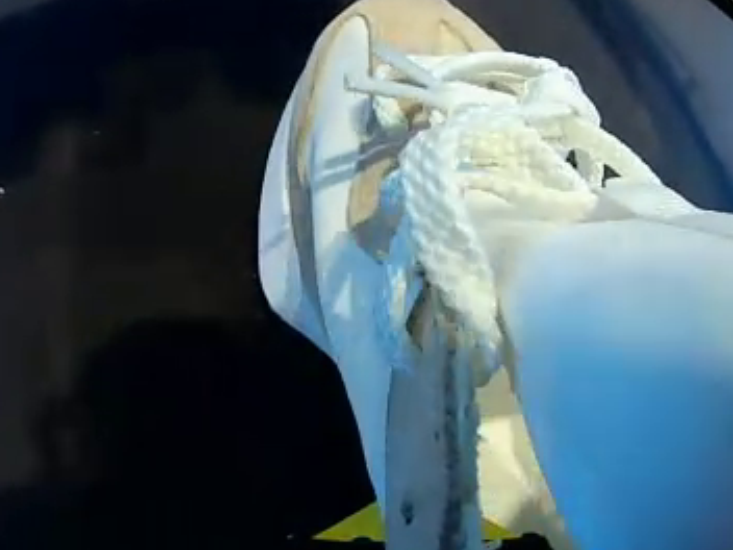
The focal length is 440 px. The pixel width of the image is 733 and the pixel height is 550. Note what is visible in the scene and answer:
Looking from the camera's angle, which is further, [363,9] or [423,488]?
[363,9]

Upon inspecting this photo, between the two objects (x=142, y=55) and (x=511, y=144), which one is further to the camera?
(x=142, y=55)

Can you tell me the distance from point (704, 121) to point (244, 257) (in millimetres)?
389

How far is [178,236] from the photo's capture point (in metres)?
0.149

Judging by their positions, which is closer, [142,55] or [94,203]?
[94,203]

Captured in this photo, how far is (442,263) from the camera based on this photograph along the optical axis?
0.069 meters

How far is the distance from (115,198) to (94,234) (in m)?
0.015

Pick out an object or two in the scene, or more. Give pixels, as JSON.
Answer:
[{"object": "shoe", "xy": [673, 378]}]

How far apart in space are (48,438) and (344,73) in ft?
0.495

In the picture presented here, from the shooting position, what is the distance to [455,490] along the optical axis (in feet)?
0.209

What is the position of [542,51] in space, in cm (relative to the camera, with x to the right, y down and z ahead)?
(10.5, -14.5, 23.7)

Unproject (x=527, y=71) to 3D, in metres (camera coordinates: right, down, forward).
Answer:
(0.039, -0.052, 0.098)

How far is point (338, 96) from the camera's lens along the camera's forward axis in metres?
0.114

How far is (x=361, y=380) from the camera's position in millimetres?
95

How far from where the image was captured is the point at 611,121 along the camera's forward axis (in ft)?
0.774

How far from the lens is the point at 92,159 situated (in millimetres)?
148

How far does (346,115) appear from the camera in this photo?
0.110 metres

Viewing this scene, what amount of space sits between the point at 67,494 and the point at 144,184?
0.115 meters
